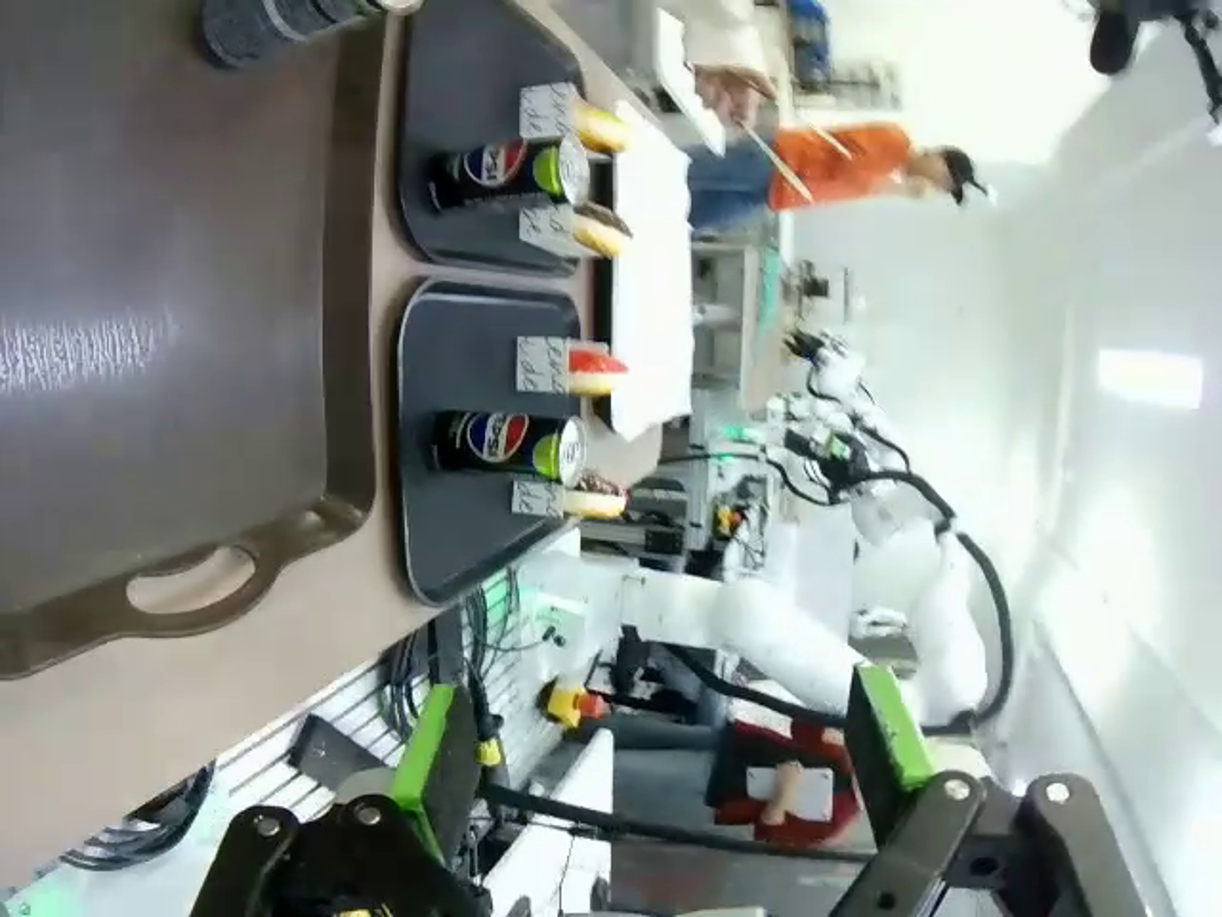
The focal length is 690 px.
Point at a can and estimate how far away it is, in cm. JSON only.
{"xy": [472, 440], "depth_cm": 50.5}
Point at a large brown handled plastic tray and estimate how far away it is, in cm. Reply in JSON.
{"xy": [188, 199], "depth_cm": 28.9}
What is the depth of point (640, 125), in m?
0.822
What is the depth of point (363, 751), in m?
0.679
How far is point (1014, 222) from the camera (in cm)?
356.5
